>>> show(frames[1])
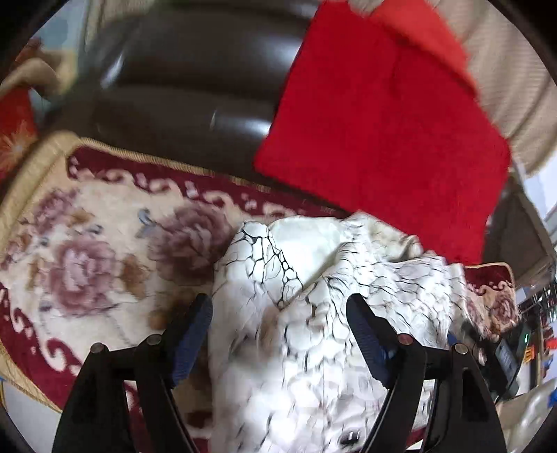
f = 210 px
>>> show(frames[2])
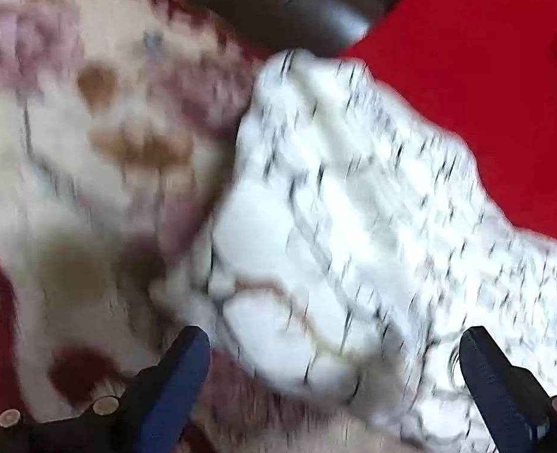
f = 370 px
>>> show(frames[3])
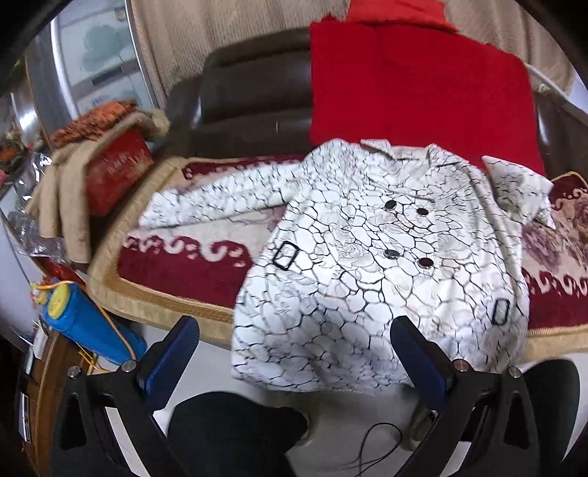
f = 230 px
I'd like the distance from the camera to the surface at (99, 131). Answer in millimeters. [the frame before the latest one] The surface at (99, 131) sits about 203 mm away.
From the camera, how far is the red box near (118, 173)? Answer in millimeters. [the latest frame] Looks like 512 mm.
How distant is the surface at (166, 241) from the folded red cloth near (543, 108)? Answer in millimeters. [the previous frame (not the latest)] Roughly 601 mm.
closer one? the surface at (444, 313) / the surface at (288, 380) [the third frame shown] The surface at (444, 313) is the nearer one.
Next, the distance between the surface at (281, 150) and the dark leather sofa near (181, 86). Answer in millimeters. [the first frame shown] ~274 mm
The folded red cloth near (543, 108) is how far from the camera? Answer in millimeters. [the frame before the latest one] I'd say 465 mm.
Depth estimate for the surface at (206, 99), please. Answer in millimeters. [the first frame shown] The depth is 353 mm.
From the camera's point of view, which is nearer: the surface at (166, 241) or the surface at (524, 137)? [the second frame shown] The nearer one is the surface at (166, 241).
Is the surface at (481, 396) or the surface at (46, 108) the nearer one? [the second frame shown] Going with the surface at (481, 396).
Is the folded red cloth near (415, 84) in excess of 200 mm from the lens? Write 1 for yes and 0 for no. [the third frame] 1
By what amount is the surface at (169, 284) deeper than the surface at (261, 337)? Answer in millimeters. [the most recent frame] Something like 62 mm.
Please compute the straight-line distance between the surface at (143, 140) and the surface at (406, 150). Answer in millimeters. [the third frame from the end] Somewhere around 616 mm.
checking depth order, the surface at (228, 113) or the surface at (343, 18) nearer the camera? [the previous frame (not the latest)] Going with the surface at (228, 113).
